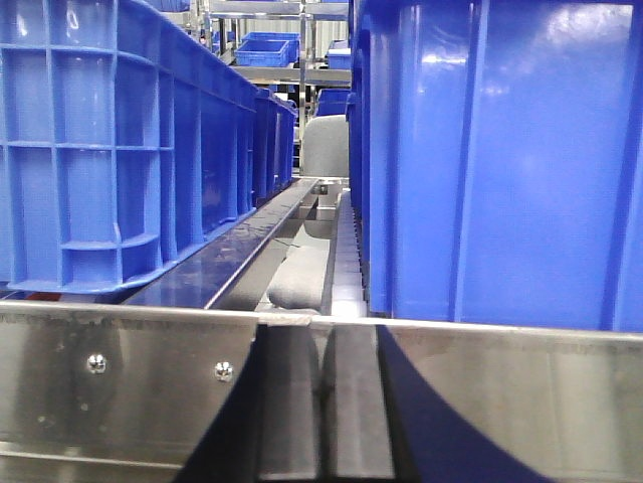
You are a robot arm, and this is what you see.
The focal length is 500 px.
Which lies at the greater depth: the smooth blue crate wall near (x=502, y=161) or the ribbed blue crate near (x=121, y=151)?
the ribbed blue crate

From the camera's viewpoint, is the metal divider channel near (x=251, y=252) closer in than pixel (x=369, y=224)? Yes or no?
no

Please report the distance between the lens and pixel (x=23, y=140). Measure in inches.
10.2 in

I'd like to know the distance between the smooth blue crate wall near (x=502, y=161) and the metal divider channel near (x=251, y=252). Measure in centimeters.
24.0 cm

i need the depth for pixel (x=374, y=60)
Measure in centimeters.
26.3 cm

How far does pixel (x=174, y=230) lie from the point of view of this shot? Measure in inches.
12.9 in

